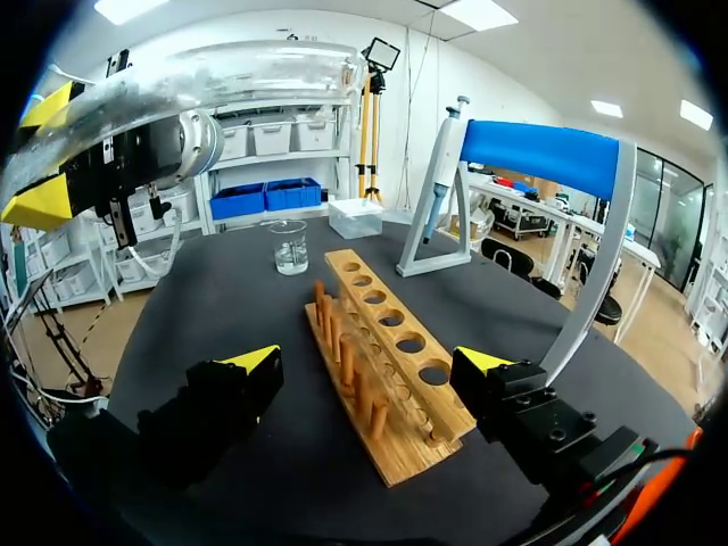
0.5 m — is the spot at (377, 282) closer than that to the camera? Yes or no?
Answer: yes
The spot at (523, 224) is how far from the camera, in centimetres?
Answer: 272.5 cm
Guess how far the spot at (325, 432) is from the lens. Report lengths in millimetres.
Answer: 168 mm
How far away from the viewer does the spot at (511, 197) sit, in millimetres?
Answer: 1533 mm
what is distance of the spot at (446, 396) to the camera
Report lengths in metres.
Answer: 0.118 m
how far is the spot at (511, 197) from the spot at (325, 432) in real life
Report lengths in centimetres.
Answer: 188.3 cm
